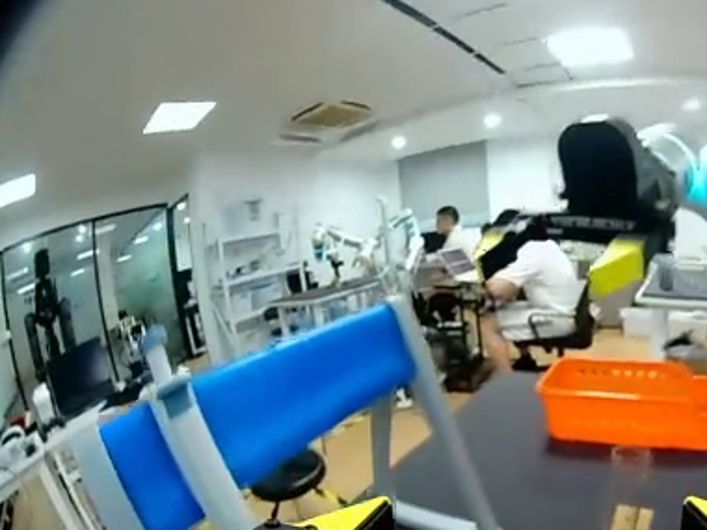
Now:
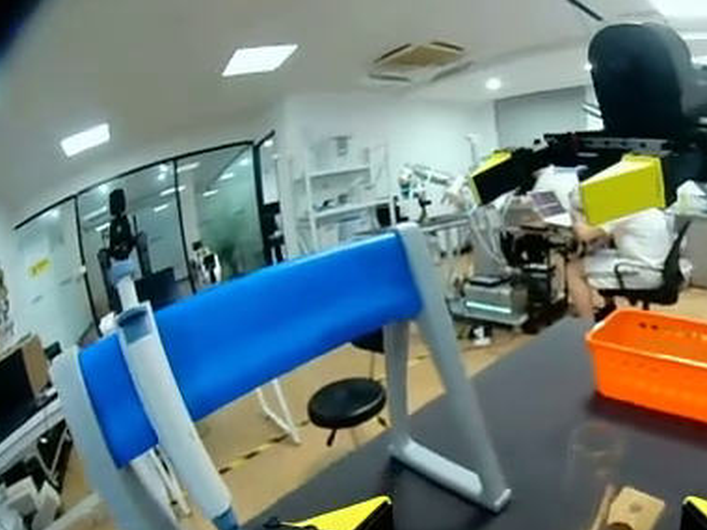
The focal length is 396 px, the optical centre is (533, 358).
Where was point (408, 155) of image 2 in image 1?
[317, 217]
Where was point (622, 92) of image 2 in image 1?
[586, 178]
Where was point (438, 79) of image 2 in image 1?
[346, 138]
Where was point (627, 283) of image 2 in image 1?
[542, 332]
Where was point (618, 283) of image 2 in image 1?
[532, 333]
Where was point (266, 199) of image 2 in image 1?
[180, 266]
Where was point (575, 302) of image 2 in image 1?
[491, 355]
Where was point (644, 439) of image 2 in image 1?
[604, 470]
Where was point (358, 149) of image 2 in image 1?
[268, 214]
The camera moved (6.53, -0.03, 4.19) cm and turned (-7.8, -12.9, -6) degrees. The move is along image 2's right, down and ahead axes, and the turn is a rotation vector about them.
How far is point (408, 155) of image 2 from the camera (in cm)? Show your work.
In image 1: (317, 217)
Lens distortion: too large to triangulate
Depth: about 473.0 cm
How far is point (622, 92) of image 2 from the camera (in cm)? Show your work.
In image 1: (586, 178)
Lens distortion: too large to triangulate
Depth: about 21.6 cm
